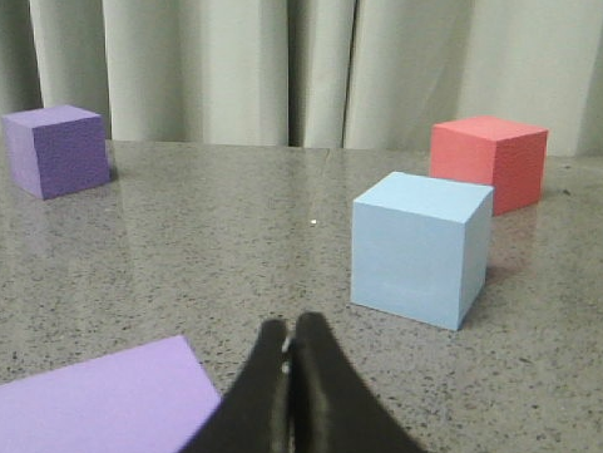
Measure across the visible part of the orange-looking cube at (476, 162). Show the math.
Real size ≈ 8.5 cm
Endpoints: (430, 158), (542, 170)
Size in the image = √((542 - 430)² + (170 - 158)²) = 113 px
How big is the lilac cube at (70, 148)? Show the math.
Real size ≈ 7.9 cm
Endpoints: (9, 159), (104, 143)
Size in the image = √((104 - 9)² + (159 - 143)²) = 96 px
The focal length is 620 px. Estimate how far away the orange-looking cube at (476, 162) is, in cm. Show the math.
Distance from the camera = focal length · real size / size in the image = 620 · 8.5 / 113 = 46.6 cm
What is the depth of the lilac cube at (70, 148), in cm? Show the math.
Distance from the camera = focal length · real size / size in the image = 620 · 7.9 / 96 = 51.0 cm
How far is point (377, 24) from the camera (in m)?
0.599
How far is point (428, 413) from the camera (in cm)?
25.9
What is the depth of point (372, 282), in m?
0.336
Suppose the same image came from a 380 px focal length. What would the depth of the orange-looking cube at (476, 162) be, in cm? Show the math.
Distance from the camera = focal length · real size / size in the image = 380 · 8.5 / 113 = 28.6 cm
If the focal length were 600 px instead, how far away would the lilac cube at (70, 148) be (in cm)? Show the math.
Distance from the camera = focal length · real size / size in the image = 600 · 7.9 / 96 = 49.4 cm
